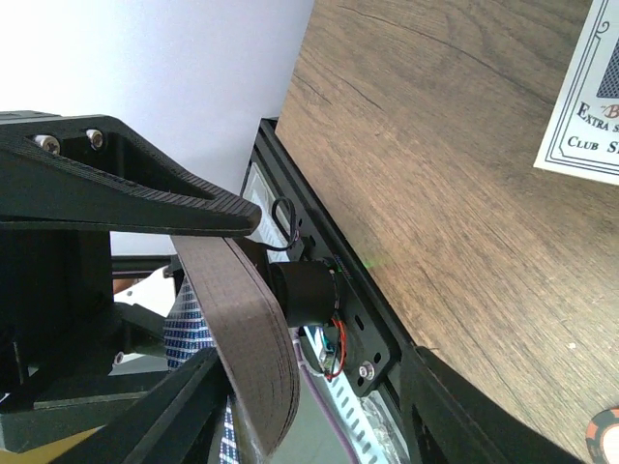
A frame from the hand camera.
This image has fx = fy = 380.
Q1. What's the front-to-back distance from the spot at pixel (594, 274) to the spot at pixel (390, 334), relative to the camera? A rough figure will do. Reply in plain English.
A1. The spot at pixel (390, 334) is farther by 124 mm.

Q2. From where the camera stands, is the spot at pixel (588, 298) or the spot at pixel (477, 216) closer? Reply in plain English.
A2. Closer: the spot at pixel (588, 298)

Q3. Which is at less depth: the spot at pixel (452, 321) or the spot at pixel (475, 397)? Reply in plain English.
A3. I'd say the spot at pixel (475, 397).

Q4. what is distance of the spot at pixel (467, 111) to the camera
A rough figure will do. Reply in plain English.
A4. 249 mm from the camera.

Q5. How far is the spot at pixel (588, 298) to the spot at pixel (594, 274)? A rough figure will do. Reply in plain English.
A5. About 13 mm.

